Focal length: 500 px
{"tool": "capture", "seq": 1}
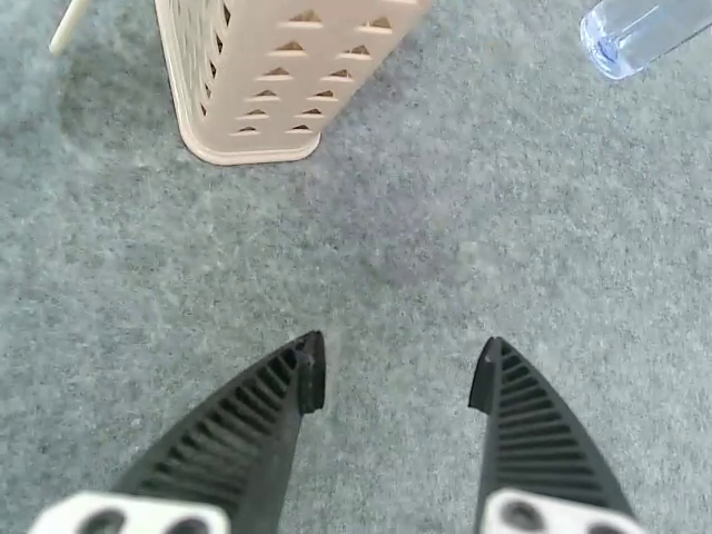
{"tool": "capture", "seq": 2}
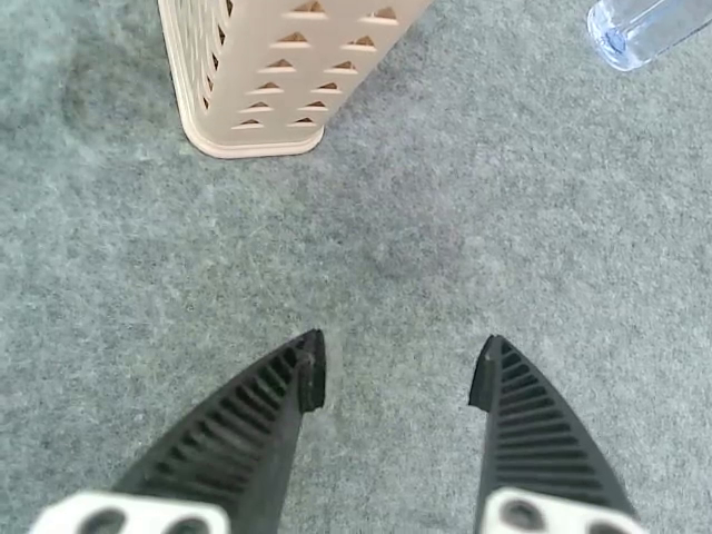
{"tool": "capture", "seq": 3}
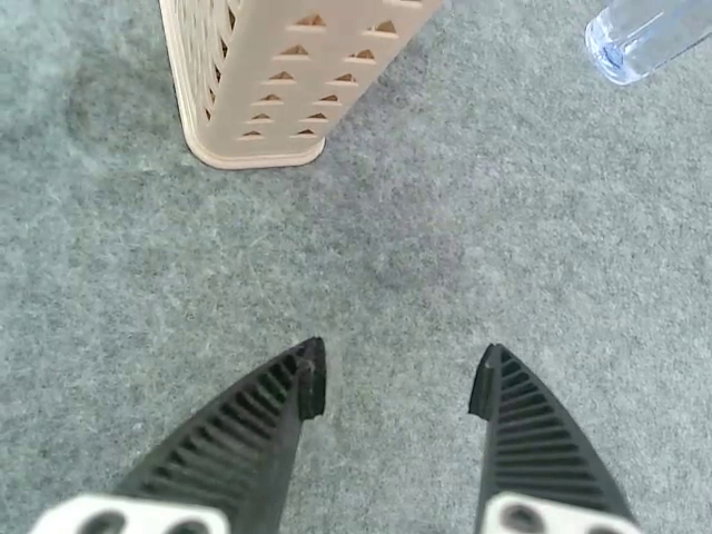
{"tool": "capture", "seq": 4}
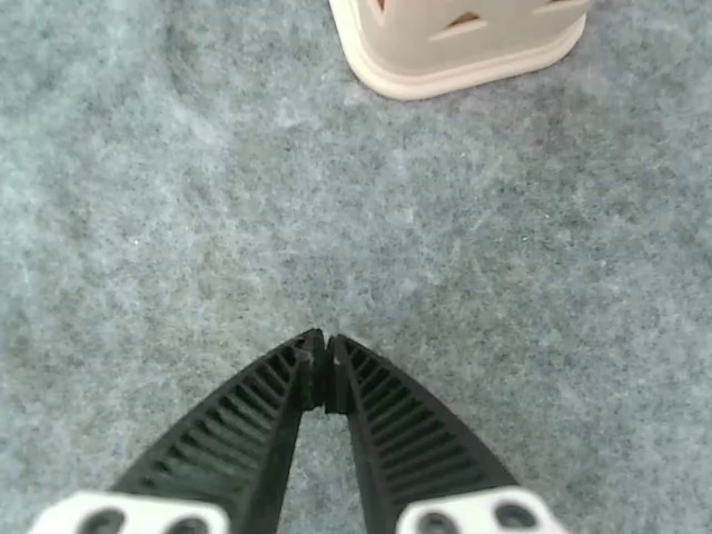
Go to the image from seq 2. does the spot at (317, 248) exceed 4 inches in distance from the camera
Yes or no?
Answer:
yes
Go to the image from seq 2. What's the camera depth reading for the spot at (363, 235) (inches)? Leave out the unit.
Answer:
10.6
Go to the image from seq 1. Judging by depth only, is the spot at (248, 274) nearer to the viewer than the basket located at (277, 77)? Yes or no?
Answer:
no
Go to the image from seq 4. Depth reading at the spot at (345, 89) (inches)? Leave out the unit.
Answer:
5.6
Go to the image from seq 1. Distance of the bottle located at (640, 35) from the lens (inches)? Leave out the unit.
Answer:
14.7
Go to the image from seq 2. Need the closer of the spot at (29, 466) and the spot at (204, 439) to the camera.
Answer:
spot at (204, 439)
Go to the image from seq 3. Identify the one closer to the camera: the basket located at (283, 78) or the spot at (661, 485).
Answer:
basket located at (283, 78)
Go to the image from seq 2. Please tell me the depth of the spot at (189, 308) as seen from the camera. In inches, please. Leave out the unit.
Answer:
8.8
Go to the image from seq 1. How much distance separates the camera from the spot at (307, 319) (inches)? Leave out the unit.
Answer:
9.8
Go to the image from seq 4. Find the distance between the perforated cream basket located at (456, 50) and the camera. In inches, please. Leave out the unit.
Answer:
5.1
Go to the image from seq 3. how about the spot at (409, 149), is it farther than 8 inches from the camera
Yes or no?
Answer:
yes
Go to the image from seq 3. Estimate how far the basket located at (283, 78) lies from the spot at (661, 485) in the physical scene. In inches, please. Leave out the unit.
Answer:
13.2
